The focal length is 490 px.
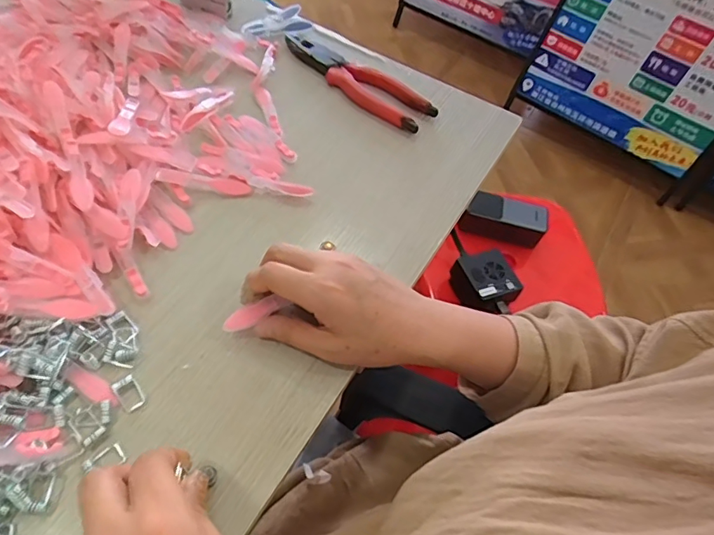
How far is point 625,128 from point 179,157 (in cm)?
148.0

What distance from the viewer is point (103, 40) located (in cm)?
48.2

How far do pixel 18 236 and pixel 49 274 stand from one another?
4.8 cm

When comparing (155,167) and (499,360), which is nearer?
(499,360)

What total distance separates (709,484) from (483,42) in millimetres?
1811

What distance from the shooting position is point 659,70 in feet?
4.70

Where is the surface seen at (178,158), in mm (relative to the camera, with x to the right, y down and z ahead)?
(-152, -93, 410)

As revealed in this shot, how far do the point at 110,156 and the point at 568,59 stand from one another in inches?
58.33

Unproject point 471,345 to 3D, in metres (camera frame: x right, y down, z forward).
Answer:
(0.076, 0.053, 0.333)

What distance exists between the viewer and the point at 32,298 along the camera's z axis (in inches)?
12.29

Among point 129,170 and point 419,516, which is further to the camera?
point 129,170

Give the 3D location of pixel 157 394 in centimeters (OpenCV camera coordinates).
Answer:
(-13.0, 8.3, 31.4)

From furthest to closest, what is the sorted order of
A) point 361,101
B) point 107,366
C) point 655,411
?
point 361,101
point 107,366
point 655,411

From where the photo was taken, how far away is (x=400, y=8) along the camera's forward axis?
5.889 ft

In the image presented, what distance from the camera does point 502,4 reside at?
170.1 centimetres

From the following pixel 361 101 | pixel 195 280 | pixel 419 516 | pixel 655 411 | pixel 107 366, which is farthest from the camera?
pixel 361 101

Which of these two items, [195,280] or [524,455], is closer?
[524,455]

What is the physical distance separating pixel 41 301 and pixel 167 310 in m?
0.08

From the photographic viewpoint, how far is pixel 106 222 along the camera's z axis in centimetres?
35.1

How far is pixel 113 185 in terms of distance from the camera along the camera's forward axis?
37.6cm

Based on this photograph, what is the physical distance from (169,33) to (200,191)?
0.683ft

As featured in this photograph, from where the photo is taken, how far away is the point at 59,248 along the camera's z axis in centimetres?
33.7

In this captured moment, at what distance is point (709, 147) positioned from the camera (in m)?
1.46
